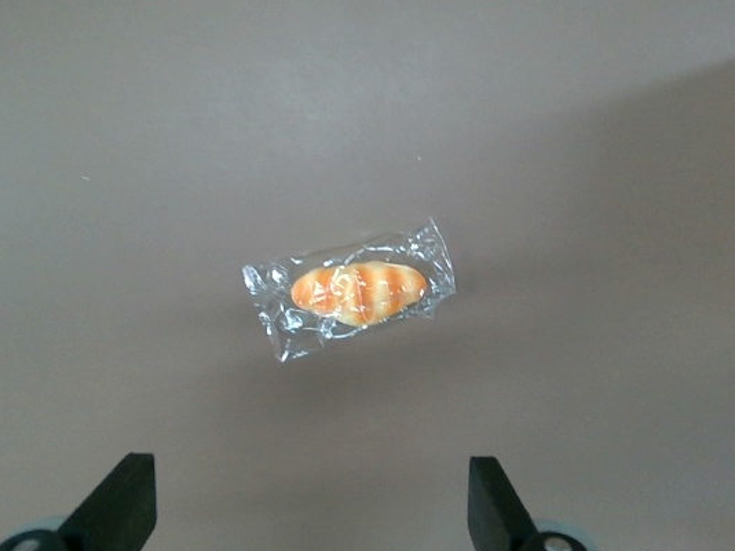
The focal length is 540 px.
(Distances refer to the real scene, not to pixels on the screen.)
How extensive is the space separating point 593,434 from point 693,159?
30.2cm

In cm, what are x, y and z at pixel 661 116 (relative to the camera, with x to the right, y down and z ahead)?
(28.6, -15.5, 52.6)

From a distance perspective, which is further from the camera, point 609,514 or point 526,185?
point 609,514

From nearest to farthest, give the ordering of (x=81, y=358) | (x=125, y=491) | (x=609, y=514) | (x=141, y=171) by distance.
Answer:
(x=125, y=491) < (x=141, y=171) < (x=81, y=358) < (x=609, y=514)

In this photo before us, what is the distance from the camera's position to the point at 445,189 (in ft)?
1.742

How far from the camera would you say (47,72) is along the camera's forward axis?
494 mm

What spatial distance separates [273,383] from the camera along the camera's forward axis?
0.564 m

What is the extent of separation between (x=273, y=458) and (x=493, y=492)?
49.8cm

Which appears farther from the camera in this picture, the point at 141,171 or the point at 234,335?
the point at 234,335

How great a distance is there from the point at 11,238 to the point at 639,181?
63.4 cm

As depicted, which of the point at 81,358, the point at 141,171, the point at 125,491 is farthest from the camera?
the point at 81,358

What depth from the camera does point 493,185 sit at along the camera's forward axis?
532 mm

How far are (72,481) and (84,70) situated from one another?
0.435 metres

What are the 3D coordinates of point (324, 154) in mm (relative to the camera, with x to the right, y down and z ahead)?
(-43, -118, 520)

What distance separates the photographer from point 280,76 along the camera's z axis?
1.653 feet

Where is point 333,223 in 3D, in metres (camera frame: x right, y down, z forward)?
(-0.034, -0.052, 0.533)

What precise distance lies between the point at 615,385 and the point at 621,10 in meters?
0.375

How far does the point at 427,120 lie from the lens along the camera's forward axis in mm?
517

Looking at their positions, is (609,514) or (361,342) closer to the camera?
(361,342)

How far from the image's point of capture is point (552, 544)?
0.339 ft

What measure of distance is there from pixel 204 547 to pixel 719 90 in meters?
0.720

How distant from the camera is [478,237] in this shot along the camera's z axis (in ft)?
1.778

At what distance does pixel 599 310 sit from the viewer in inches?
22.13
